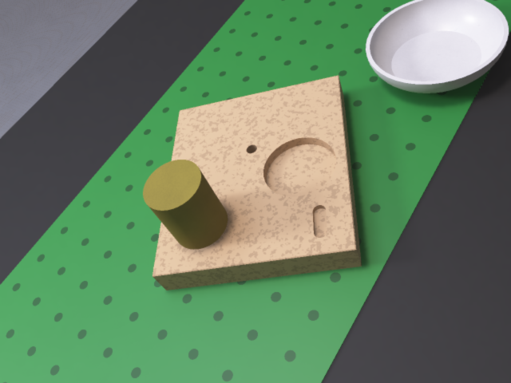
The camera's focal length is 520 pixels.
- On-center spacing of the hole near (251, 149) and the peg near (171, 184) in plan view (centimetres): 6.1
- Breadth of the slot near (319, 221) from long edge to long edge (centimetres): 0.8
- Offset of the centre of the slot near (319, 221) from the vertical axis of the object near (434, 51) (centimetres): 15.2
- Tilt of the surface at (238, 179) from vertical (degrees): 90
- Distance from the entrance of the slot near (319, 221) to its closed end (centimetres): 0.3
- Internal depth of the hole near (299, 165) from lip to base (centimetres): 0.7
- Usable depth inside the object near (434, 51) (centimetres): 1.9
